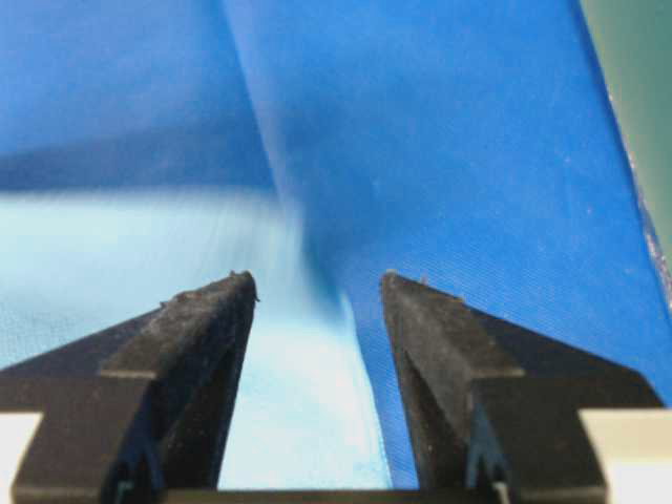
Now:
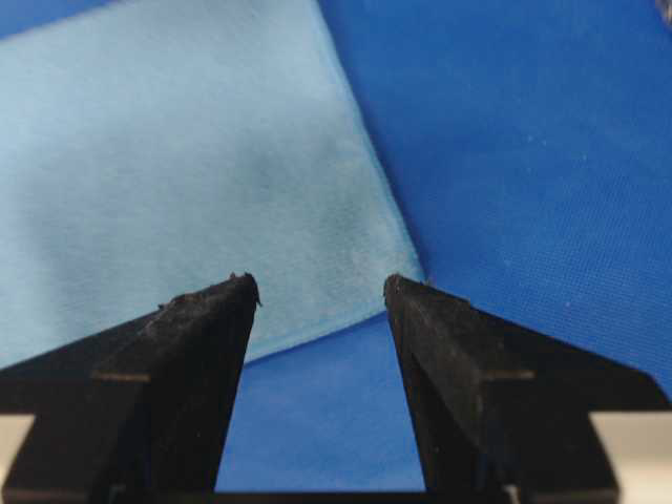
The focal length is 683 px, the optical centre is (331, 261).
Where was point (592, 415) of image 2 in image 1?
on the gripper
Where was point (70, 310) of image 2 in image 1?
hidden
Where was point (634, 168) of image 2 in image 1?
hidden
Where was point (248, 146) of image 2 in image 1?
hidden
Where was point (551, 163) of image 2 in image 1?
hidden
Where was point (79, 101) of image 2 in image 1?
[66, 258]
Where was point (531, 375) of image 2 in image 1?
on the gripper
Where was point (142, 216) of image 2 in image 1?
hidden
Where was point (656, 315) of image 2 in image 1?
out of view
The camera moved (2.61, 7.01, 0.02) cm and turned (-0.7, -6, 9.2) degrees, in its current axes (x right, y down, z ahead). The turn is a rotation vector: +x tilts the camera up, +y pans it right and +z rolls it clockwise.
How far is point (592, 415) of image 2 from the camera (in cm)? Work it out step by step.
In image 1: it moves with the camera, so can't triangulate
Estimated depth ≈ 7.8 cm
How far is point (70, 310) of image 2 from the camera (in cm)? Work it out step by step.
In image 1: hidden, so can't triangulate
Estimated depth ≈ 23.9 cm
